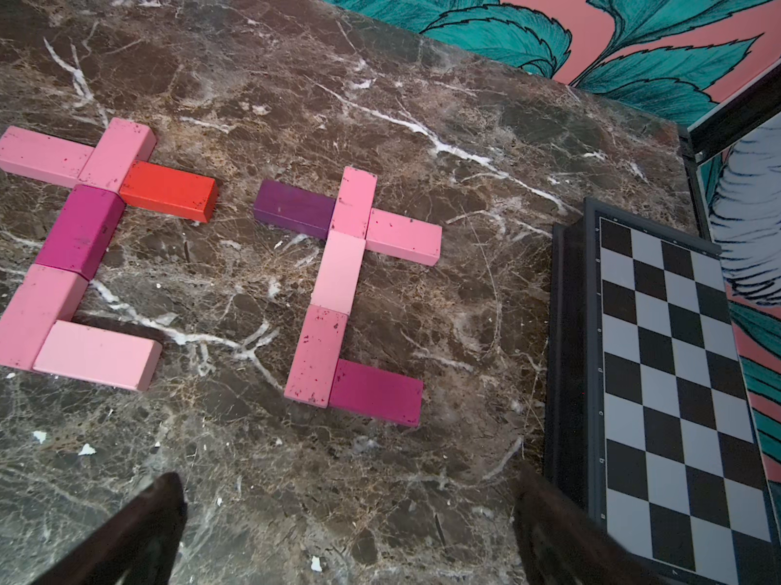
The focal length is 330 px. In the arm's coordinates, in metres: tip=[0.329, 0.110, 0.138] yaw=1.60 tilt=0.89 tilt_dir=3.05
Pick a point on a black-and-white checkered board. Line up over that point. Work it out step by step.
Black-and-white checkered board: at (688, 500)
Where the gripper would land: (319, 470)
Error right in the picture: about 0.228 m
Error up in the picture: about -0.014 m
Picture right, in the arm's axes = (cos(yaw), sin(yaw)) = (cos(1.60), sin(1.60)) = (-0.029, 1.000)
Picture up, in the arm's axes = (-sin(yaw), cos(yaw)) = (-1.000, -0.029)
Move = error right * picture right + error up * picture up = 0.228 * (-0.029, 1.000) + (-0.014) * (-1.000, -0.029) = (0.007, 0.228) m
Goal = tip + move = (0.329, 0.110) + (0.007, 0.228) = (0.336, 0.338) m
Length of the move = sqrt(0.007^2 + 0.228^2) = 0.228 m
Lined up already (within 0.02 m)? 0.228 >= 0.02, so no
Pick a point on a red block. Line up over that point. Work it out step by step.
Red block: at (163, 189)
Where the gripper would land: (319, 470)
Error right in the picture: about -0.124 m
Error up in the picture: about 0.175 m
Picture right, in the arm's axes = (cos(yaw), sin(yaw)) = (cos(1.60), sin(1.60)) = (-0.029, 1.000)
Picture up, in the arm's axes = (-sin(yaw), cos(yaw)) = (-1.000, -0.029)
Move = error right * picture right + error up * picture up = -0.124 * (-0.029, 1.000) + 0.175 * (-1.000, -0.029) = (-0.171, -0.129) m
Goal = tip + move = (0.329, 0.110) + (-0.171, -0.129) = (0.158, -0.019) m
Length of the move = sqrt((-0.171)^2 + (-0.129)^2) = 0.214 m
Lined up already (within 0.02 m)? 0.214 >= 0.02, so no
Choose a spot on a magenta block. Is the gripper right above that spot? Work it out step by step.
Magenta block: at (82, 230)
Where the gripper would land: (319, 470)
Error right in the picture: about -0.168 m
Error up in the picture: about 0.137 m
Picture right, in the arm's axes = (cos(yaw), sin(yaw)) = (cos(1.60), sin(1.60)) = (-0.029, 1.000)
Picture up, in the arm's axes = (-sin(yaw), cos(yaw)) = (-1.000, -0.029)
Move = error right * picture right + error up * picture up = -0.168 * (-0.029, 1.000) + 0.137 * (-1.000, -0.029) = (-0.132, -0.172) m
Goal = tip + move = (0.329, 0.110) + (-0.132, -0.172) = (0.197, -0.062) m
Length of the move = sqrt((-0.132)^2 + (-0.172)^2) = 0.217 m
Lined up (within 0.02 m)? 0.217 >= 0.02, so no
